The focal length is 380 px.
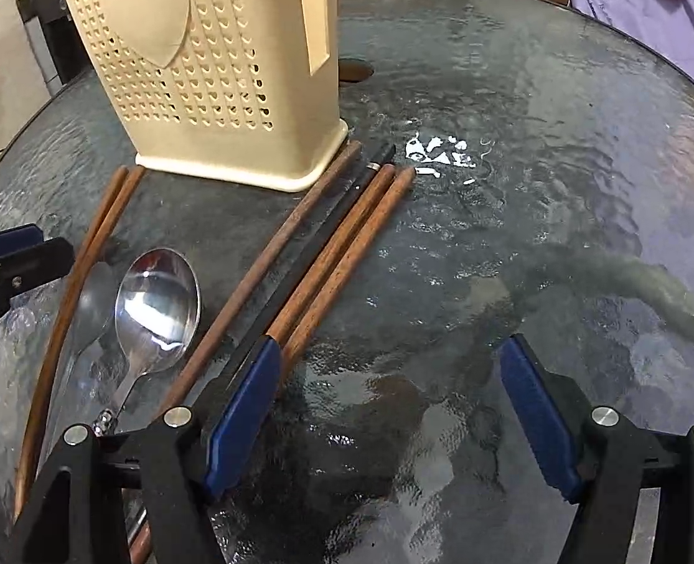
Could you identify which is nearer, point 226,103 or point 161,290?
point 161,290

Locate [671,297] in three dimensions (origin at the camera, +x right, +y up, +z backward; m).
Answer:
(0.149, -0.012, -0.131)

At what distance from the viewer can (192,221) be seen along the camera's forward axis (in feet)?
0.60

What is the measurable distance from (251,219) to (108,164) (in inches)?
5.64

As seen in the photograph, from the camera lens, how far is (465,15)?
0.33 metres

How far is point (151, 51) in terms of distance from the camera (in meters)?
0.14

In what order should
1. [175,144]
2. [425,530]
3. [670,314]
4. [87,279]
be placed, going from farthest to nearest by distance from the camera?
[175,144] > [87,279] > [670,314] > [425,530]

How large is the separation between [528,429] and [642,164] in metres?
0.20

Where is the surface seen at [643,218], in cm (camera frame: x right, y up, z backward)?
(15.7, 3.0, -15.7)

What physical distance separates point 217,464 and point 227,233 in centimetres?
12.6

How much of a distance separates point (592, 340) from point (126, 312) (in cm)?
18.5

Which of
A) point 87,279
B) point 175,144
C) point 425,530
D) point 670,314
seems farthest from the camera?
point 175,144

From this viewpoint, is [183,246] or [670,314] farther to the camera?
[183,246]

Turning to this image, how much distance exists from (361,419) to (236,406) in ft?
0.17

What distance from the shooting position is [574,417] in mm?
72

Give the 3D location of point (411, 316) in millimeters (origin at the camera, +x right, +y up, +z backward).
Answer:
(24, -13, -144)

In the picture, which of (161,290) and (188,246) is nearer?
(161,290)

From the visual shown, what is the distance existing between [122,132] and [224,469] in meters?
0.28

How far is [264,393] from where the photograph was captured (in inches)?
3.94

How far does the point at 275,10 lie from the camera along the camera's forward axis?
0.364 feet

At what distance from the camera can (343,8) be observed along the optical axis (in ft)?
1.19

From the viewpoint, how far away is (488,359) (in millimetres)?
131

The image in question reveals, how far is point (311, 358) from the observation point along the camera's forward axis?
0.14 meters
